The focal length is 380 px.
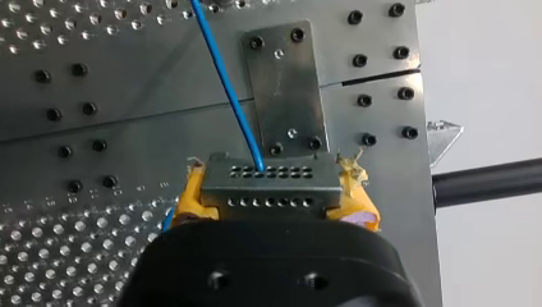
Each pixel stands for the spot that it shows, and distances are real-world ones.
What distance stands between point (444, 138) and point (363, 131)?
69 millimetres

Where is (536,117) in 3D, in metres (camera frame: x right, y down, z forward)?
(0.219, -0.034, 0.315)

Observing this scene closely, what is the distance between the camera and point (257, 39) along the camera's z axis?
0.282 m

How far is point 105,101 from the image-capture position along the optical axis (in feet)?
0.998

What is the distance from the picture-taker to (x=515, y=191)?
32.6 cm

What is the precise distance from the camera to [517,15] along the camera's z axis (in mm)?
290

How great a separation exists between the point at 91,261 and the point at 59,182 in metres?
0.074

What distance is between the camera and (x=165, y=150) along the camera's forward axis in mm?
310

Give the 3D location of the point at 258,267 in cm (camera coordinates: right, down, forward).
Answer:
(-0.2, 2.2, 7.6)

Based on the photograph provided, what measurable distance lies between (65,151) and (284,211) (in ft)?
0.851

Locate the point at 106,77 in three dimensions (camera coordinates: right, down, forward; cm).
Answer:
(-12.7, -6.3, 30.0)

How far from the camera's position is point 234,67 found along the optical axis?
0.959 ft

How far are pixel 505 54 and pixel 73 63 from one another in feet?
1.102

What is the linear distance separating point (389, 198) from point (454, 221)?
0.079 m

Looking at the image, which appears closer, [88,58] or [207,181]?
[207,181]

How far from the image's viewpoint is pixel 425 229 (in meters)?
0.311

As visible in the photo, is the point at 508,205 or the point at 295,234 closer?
the point at 295,234

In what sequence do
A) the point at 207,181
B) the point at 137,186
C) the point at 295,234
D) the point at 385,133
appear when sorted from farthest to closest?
the point at 137,186 → the point at 385,133 → the point at 207,181 → the point at 295,234

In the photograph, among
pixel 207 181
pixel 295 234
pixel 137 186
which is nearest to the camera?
pixel 295 234

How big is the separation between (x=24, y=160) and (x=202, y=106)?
0.158m

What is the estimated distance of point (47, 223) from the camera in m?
0.330

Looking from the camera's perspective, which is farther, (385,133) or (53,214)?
(53,214)

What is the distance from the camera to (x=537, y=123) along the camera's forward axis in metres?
0.317
